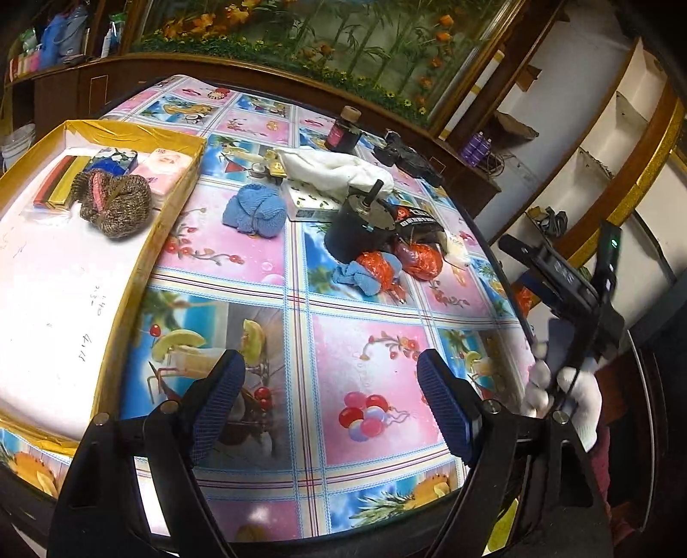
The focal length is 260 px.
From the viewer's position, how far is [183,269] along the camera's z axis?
7.47 inches

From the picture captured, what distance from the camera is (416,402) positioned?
206 mm

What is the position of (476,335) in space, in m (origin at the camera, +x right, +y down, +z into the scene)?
(0.188, 0.069, 0.302)

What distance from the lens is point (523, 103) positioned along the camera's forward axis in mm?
1143

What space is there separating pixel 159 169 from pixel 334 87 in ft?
4.073

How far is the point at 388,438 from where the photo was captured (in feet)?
0.578

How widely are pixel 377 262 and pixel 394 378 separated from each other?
10.7 cm

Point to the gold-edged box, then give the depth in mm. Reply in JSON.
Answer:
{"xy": [141, 257], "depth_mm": 137}

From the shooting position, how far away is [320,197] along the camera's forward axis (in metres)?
0.286

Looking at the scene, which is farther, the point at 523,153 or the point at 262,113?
the point at 523,153

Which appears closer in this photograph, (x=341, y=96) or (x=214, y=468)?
(x=214, y=468)

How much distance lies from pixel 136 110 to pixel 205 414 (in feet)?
1.606

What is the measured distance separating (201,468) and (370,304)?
20.3cm

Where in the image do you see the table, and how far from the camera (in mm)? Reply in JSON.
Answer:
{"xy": [370, 352], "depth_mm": 221}

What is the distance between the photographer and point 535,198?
40.36 inches

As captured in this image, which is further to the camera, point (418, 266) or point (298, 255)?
point (418, 266)

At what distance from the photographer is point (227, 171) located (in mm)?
291

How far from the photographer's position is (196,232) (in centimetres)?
21.7

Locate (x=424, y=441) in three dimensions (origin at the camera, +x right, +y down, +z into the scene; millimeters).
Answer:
(79, 135, 185)
